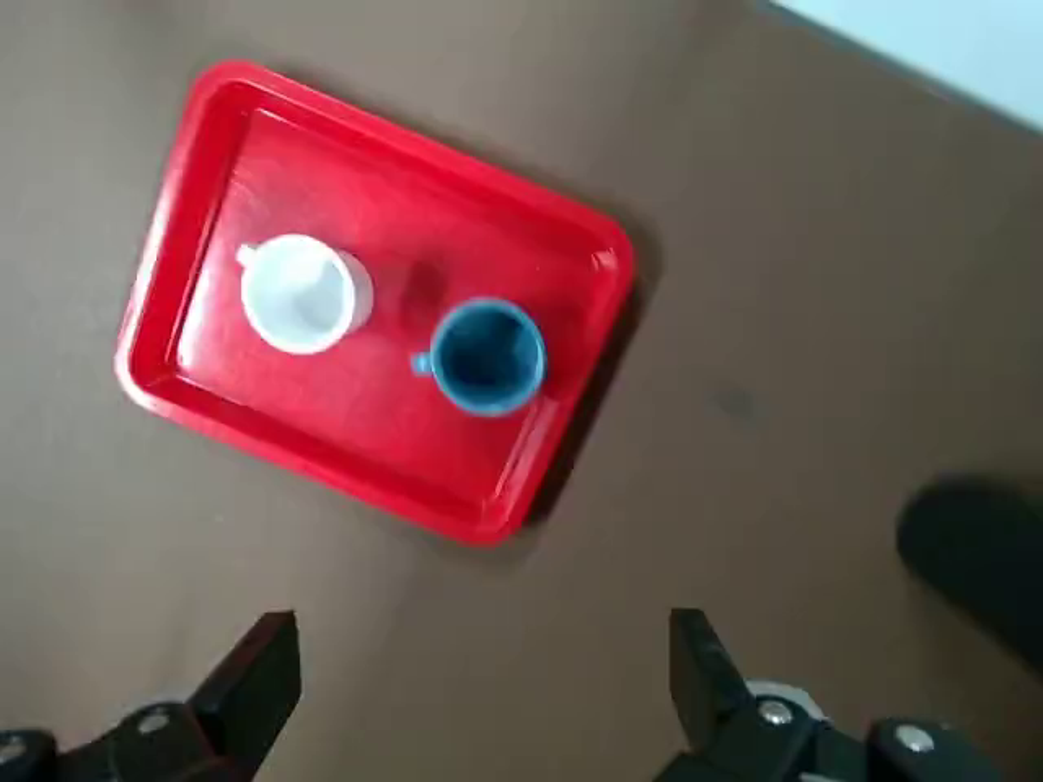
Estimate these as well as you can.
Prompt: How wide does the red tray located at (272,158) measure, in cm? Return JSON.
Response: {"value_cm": 33.1}

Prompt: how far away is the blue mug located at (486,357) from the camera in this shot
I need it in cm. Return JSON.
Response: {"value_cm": 48.2}

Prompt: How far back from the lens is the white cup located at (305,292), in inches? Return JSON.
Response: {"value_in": 18.0}

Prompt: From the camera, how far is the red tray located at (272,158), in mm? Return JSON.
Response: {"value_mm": 466}

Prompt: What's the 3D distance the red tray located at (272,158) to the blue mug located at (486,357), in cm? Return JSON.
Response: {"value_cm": 21.6}

